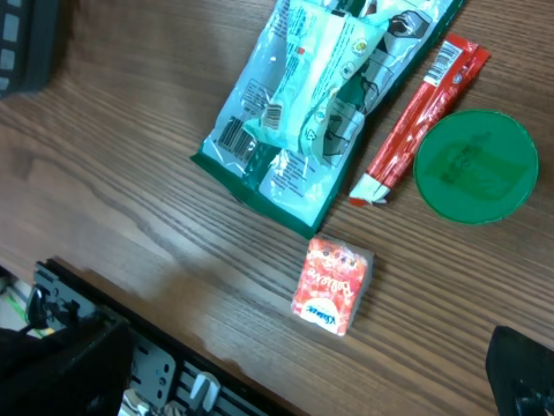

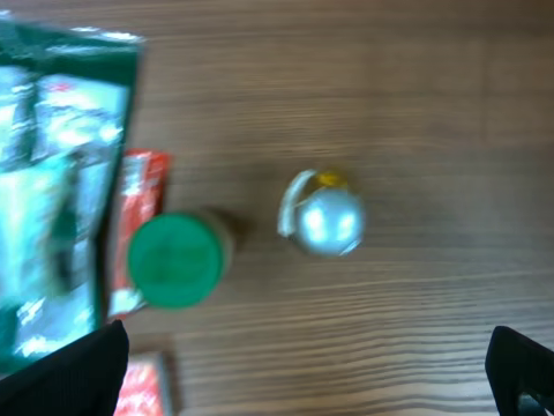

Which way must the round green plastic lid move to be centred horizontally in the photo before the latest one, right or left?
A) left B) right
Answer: A
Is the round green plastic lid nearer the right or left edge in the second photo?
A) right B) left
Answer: B
